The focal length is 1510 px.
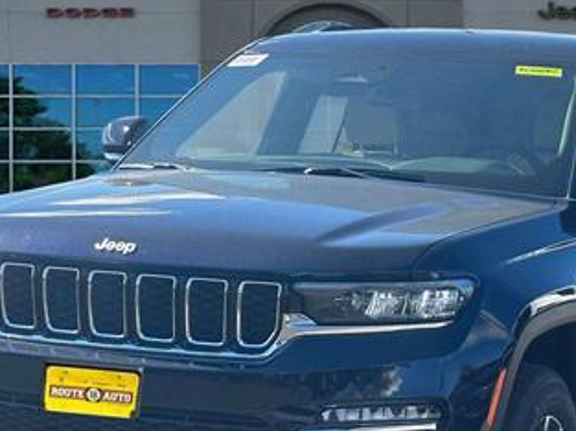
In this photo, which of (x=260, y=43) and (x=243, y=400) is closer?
(x=243, y=400)

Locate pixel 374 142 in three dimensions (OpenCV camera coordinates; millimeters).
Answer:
(318, -267, 5524)

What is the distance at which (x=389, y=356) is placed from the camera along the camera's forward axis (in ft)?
13.3

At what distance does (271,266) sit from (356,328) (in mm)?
288

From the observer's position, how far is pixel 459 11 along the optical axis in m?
34.9

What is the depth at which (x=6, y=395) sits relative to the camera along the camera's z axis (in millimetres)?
4344

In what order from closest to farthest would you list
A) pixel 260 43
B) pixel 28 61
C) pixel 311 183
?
pixel 311 183
pixel 260 43
pixel 28 61

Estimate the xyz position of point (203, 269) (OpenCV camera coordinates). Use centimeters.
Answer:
(-23, 15, 416)

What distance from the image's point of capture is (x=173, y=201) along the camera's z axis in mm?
4700

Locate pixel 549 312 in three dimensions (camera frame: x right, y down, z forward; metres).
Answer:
(0.80, 0.30, 4.58)

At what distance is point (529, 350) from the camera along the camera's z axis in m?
4.61

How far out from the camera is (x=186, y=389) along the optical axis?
4082mm

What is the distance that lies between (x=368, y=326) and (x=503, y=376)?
1.47 ft

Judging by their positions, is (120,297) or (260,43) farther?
(260,43)

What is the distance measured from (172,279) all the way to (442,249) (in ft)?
2.49

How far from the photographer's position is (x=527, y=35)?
6085 millimetres

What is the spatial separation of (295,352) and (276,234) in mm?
373

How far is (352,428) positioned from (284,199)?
0.91 metres

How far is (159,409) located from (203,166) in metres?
1.64

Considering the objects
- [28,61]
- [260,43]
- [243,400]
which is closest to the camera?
[243,400]

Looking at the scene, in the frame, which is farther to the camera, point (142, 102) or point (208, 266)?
point (142, 102)

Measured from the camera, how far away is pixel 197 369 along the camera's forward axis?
4084 mm

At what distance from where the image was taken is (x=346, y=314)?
4.10 metres
